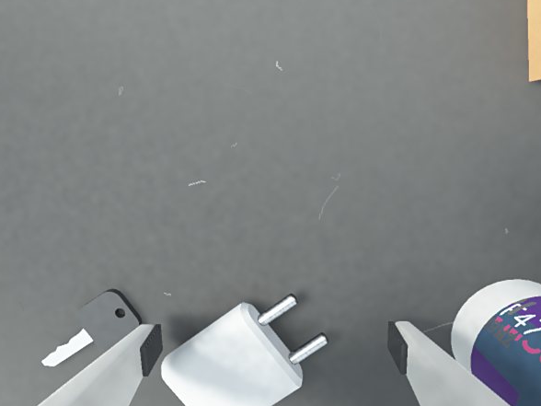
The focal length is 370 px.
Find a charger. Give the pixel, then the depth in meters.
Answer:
[236, 366], 0.129 meters

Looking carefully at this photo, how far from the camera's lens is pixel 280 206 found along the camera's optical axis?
5.26 inches

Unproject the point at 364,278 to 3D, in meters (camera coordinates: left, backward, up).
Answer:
(-0.035, -0.137, -0.028)

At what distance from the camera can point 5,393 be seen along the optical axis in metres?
0.15

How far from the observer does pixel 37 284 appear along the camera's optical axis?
141 millimetres

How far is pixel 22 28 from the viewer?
0.13 m

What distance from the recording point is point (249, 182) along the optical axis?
132 millimetres

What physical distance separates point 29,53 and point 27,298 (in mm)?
90

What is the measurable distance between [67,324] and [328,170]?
117 millimetres

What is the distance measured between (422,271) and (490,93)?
2.61 inches

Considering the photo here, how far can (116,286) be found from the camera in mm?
141

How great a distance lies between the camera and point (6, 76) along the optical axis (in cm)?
12.9

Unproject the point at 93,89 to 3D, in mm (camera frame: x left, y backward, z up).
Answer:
(62, -129, 39)

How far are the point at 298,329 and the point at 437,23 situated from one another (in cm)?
11.9

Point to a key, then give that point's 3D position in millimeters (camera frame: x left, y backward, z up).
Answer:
(99, 325), at (65, -140, -47)

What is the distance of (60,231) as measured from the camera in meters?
0.14
